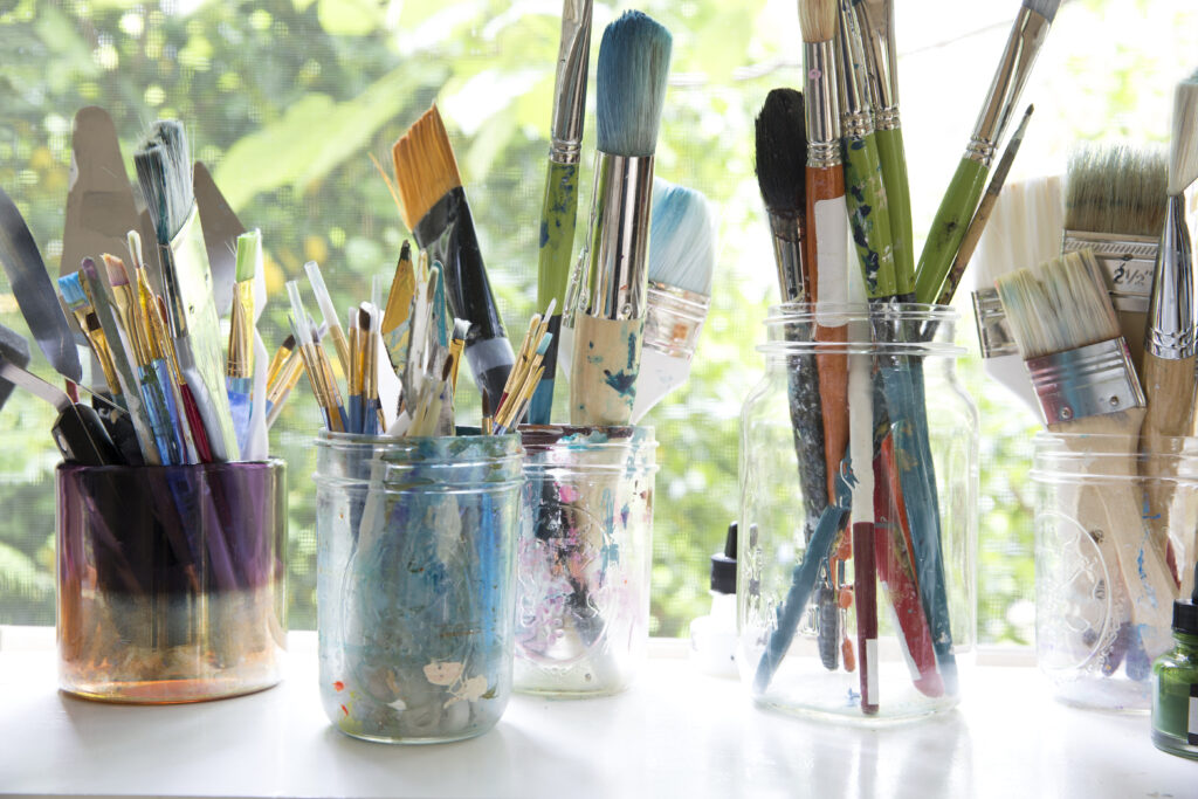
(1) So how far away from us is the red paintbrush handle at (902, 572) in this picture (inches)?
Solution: 27.0 inches
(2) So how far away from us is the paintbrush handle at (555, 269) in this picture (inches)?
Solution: 29.1 inches
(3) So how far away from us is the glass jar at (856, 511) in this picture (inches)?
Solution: 27.0 inches
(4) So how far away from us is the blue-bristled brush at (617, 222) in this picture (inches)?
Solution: 27.9 inches
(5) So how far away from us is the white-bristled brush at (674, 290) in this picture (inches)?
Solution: 29.5 inches
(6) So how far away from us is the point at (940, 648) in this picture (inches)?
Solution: 27.2 inches
